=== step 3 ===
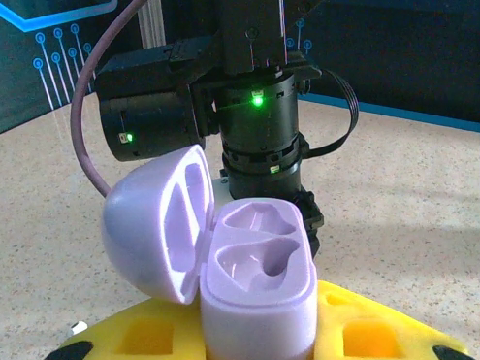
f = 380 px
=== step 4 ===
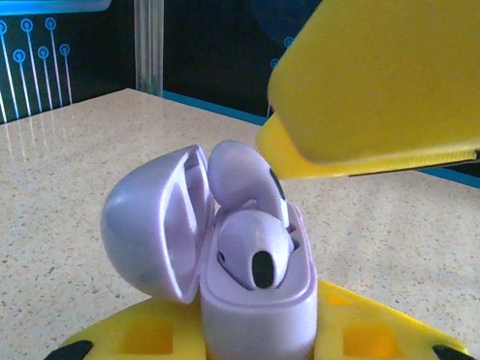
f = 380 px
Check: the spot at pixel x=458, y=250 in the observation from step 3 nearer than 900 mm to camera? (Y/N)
Y.
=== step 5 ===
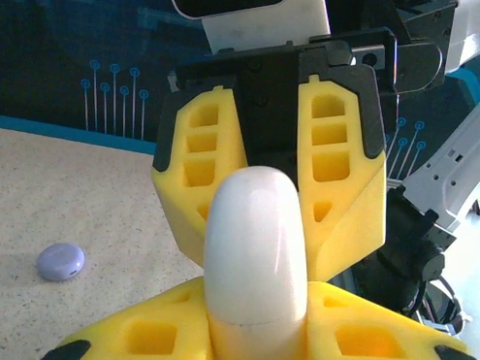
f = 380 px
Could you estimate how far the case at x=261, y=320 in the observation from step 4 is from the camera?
I'd say 56 mm.
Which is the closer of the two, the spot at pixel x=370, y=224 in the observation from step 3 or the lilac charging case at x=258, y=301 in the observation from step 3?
That would be the lilac charging case at x=258, y=301 in the observation from step 3.
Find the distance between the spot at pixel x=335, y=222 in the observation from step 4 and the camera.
Its depth is about 395 mm.
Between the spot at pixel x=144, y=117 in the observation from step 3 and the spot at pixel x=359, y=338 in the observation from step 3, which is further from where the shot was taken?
The farther one is the spot at pixel x=144, y=117 in the observation from step 3.
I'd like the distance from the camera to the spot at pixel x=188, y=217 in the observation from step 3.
Its depth is about 74 mm.
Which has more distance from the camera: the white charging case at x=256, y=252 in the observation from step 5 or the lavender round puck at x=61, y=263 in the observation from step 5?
My answer is the lavender round puck.
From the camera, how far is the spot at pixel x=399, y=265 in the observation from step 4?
344 mm or so.
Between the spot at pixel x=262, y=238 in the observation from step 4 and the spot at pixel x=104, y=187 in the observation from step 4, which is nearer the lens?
Closer: the spot at pixel x=262, y=238 in the observation from step 4
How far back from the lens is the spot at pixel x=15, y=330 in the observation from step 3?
Estimated at 325 mm.
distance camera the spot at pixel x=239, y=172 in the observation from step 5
That's 82 mm.
